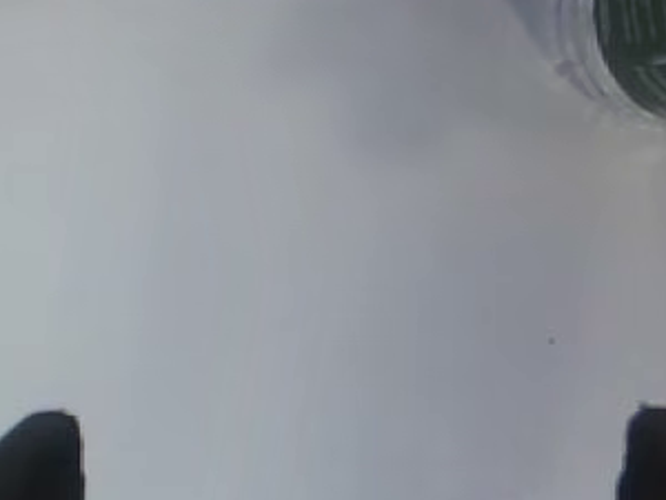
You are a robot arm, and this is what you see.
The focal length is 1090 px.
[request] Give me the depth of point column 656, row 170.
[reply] About 0.291 m.
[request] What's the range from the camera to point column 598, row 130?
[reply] About 0.286 m.
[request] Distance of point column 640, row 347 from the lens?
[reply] About 0.295 m.
